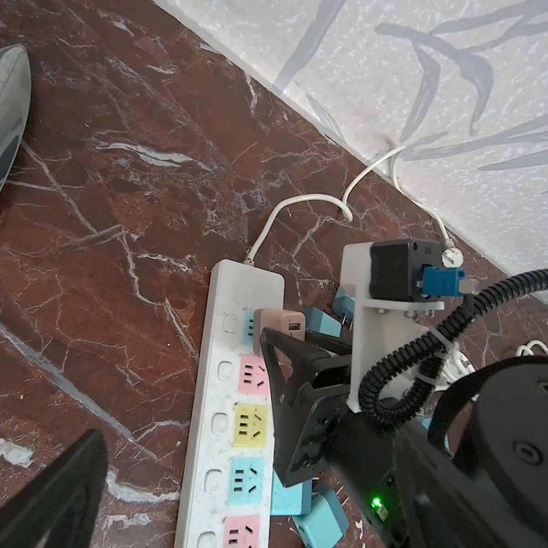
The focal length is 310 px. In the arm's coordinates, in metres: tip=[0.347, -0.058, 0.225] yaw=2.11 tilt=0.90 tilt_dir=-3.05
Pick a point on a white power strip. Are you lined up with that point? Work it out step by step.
White power strip: at (223, 514)
Going straight down, the gripper lands at: (135, 402)
Error right in the image ≈ 0.076 m
Error up in the image ≈ -0.084 m
Image right, in the arm's axes = (cos(yaw), sin(yaw)) = (cos(2.11), sin(2.11)) = (-0.513, 0.858)
Image up, in the arm's axes = (-sin(yaw), cos(yaw)) = (-0.858, -0.513)
Move = error right × image right + error up × image up = 0.076 × (-0.513, 0.858) + (-0.084) × (-0.858, -0.513) = (0.033, 0.108) m
Target = tip + move = (0.347, -0.058) + (0.033, 0.108) = (0.380, 0.050) m
Distance to move = √(0.033² + 0.108²) = 0.113 m
Lined up (within 0.02 m)? 0.113 ≥ 0.02, so no
